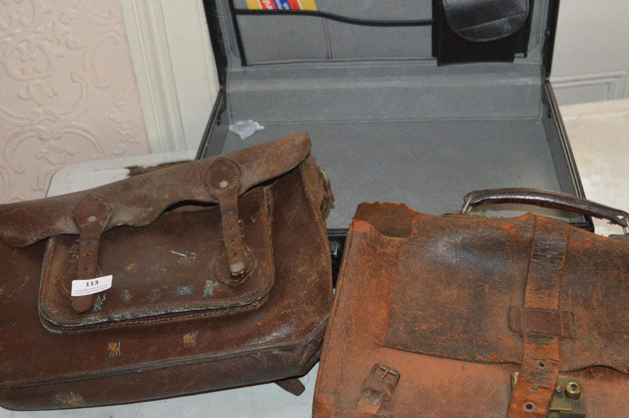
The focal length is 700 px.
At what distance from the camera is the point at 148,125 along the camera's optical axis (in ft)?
4.46

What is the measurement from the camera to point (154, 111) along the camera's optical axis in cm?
134

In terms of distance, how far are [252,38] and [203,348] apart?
621mm

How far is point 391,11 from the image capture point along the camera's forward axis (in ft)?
3.87

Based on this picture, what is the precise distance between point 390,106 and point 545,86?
0.27m

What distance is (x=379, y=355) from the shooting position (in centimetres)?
80

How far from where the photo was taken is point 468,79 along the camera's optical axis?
1213mm

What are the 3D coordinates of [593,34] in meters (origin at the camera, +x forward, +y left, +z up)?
(1.41, -0.59, 0.37)

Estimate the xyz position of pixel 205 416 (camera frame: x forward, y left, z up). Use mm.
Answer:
(910, 136, -260)

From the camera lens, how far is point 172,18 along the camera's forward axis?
1.23 metres

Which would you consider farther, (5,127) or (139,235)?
(5,127)

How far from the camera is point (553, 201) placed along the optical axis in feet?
2.92

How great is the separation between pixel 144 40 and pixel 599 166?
2.71 feet

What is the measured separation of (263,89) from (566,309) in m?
0.67

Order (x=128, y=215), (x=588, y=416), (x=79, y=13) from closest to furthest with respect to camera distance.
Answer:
(x=588, y=416), (x=128, y=215), (x=79, y=13)

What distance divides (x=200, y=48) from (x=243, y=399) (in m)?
0.65

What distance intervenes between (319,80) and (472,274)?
0.54 metres

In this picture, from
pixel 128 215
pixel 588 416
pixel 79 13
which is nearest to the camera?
pixel 588 416

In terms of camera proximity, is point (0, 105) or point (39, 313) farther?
point (0, 105)

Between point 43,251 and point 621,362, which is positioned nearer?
point 621,362

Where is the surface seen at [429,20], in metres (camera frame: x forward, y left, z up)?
(1.18, -0.20, 0.33)

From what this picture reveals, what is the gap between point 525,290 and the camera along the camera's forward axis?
2.69 feet

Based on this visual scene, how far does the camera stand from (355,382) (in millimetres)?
776
